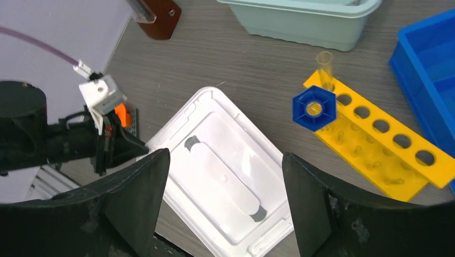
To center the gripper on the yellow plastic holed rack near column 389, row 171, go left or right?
Right, that's it.
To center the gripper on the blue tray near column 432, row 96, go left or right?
Right, that's it.
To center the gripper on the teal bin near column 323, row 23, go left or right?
Right, that's it.
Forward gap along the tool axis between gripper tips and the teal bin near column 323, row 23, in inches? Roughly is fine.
12 in ahead.
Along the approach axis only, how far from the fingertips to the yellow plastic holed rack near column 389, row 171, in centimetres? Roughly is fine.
Roughly 10 cm ahead of the tips.
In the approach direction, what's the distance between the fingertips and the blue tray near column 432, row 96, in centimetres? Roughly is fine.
16 cm along the approach axis.
